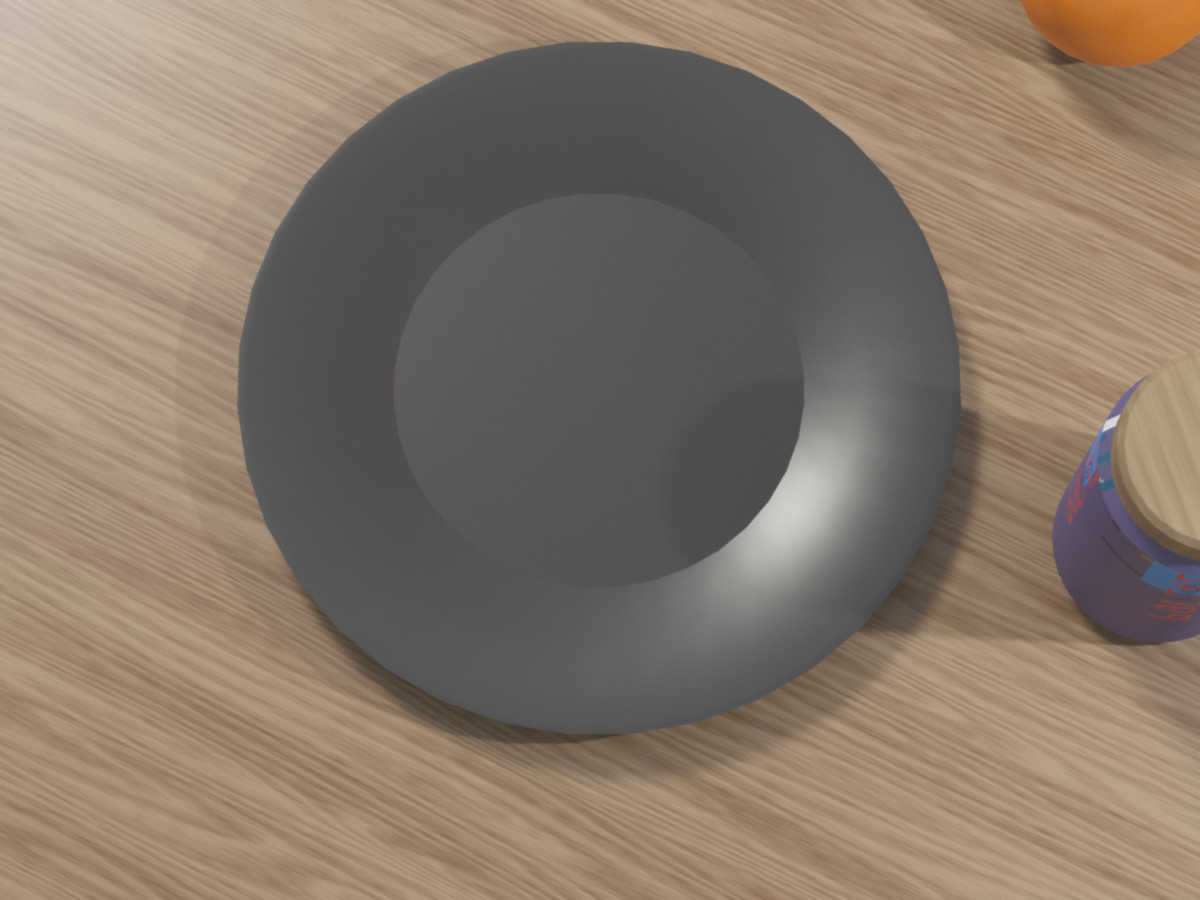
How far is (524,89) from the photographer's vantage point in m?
0.992

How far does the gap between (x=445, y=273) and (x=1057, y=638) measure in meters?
0.229

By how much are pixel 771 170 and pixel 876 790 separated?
0.668ft

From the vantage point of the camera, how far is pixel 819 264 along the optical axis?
3.215 feet

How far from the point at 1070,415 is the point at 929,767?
12.4cm

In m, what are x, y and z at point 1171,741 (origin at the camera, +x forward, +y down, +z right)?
(0.948, 0.091, 0.179)

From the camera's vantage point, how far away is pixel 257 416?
96.1 centimetres

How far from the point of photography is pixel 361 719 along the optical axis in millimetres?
950

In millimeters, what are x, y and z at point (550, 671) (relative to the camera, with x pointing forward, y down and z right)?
(941, 69, -15)

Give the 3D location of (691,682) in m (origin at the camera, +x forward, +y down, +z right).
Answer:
(0.939, 0.072, 0.028)

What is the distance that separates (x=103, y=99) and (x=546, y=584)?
0.222m

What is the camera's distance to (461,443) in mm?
970

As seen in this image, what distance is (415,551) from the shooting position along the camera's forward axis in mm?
955

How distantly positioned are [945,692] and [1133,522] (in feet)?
0.371

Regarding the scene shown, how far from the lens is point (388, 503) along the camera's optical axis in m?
0.960

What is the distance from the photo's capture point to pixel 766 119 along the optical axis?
0.989 metres

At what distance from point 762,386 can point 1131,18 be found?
165 millimetres

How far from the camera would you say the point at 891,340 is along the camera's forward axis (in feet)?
3.184
